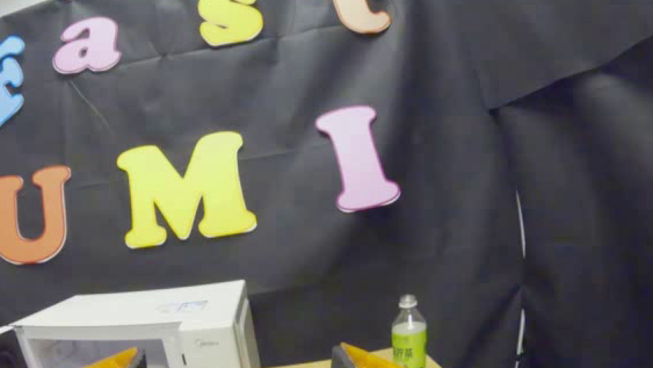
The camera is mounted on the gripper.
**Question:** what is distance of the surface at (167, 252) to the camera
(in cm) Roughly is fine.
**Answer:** 82 cm

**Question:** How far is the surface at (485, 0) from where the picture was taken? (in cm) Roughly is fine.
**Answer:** 82 cm

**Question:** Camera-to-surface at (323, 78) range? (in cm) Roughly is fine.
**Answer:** 89 cm

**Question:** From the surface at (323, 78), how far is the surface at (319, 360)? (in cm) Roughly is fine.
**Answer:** 77 cm

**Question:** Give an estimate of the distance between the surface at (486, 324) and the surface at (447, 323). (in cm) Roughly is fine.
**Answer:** 13 cm

